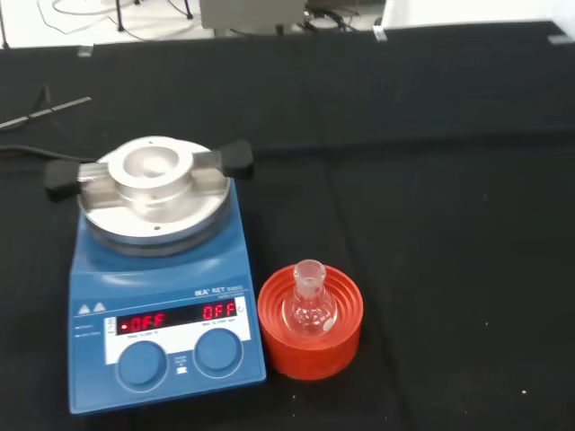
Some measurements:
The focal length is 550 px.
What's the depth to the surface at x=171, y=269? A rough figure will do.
~50 cm
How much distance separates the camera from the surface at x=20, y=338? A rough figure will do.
~51 cm
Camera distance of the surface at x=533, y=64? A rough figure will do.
~89 cm
